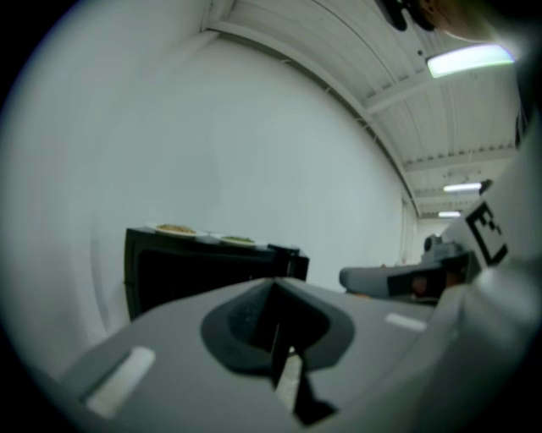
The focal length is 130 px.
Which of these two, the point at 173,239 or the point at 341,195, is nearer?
the point at 173,239

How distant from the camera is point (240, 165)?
617 millimetres

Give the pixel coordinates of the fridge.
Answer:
[203,265]

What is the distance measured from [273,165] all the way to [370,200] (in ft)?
4.012

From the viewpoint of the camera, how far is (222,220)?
57.5 cm

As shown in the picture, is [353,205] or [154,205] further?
[353,205]

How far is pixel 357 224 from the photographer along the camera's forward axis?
107.2cm

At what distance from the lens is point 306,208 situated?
79.8 centimetres

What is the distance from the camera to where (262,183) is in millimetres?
669

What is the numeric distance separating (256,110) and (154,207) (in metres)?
0.780

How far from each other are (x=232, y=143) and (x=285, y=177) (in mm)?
353

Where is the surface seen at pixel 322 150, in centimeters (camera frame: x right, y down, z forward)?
(39.1, -51.3, 89.4)

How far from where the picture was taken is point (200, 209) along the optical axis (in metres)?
0.531

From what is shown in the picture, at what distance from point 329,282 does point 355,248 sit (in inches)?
16.54

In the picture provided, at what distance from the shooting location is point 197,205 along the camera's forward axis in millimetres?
526

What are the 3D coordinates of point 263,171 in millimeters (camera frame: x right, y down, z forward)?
(-45, -244, 675)

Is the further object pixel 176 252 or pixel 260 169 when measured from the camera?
pixel 260 169

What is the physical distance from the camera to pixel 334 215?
916mm
